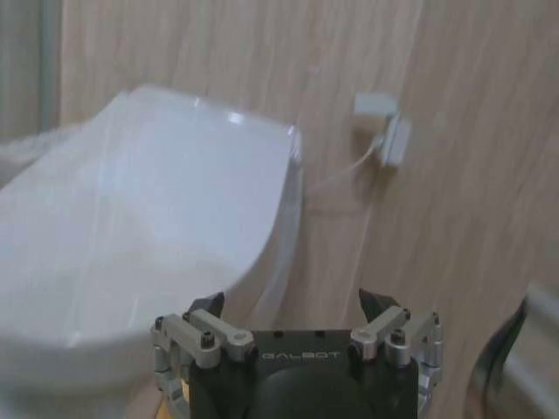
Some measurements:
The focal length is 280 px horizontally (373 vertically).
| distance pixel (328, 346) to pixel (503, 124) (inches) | 20.4 |
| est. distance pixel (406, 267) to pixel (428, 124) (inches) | 10.8 |
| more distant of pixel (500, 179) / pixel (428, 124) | pixel (428, 124) |
